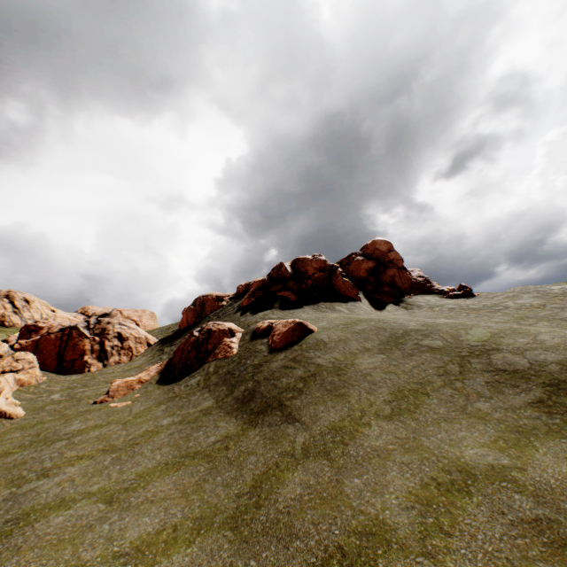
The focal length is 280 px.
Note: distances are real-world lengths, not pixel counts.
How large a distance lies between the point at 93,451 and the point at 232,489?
290 inches

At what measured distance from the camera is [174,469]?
9703 mm

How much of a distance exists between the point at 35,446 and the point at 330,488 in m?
13.9

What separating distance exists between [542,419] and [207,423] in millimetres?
12052

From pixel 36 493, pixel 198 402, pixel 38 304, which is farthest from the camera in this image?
pixel 38 304

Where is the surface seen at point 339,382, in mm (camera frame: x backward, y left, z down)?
(-12180, -2417, 4244)

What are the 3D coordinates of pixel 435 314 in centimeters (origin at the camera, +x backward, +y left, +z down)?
(-2377, -1274, 256)

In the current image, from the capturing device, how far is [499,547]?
5535 millimetres

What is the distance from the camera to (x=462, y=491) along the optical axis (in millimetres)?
6770

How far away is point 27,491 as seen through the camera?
378 inches

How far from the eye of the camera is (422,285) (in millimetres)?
33781

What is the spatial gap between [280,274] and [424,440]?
21.3m

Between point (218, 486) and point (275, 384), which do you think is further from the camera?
point (275, 384)

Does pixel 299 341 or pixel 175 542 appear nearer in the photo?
pixel 175 542

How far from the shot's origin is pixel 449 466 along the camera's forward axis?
24.7ft

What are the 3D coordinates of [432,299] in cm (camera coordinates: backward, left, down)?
(-3038, -1599, 166)

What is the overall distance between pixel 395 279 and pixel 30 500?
32463 millimetres

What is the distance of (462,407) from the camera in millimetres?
10047

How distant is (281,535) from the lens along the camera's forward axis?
6414 mm

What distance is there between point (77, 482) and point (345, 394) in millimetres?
9970

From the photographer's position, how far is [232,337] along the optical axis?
68.7ft

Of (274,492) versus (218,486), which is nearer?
(274,492)

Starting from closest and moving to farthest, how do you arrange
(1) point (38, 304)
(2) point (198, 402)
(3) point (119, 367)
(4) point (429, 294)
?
(2) point (198, 402)
(3) point (119, 367)
(4) point (429, 294)
(1) point (38, 304)
